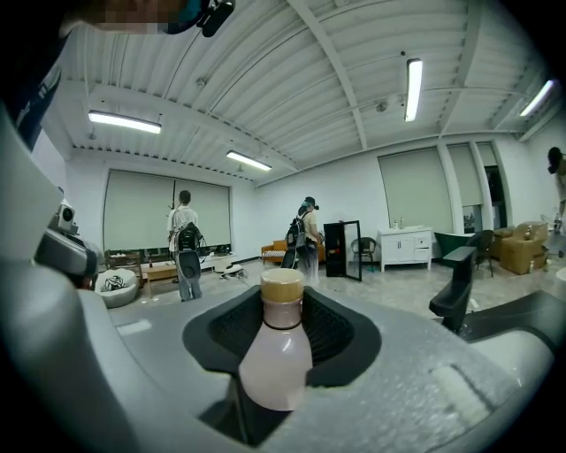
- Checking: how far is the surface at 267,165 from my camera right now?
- about 9.6 ft
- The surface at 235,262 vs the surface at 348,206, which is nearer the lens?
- the surface at 348,206
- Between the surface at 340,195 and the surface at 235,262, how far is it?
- about 12.0 ft
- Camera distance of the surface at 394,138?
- about 6.8 ft
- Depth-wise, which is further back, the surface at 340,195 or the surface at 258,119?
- the surface at 340,195
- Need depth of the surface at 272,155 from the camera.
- about 9.2 ft
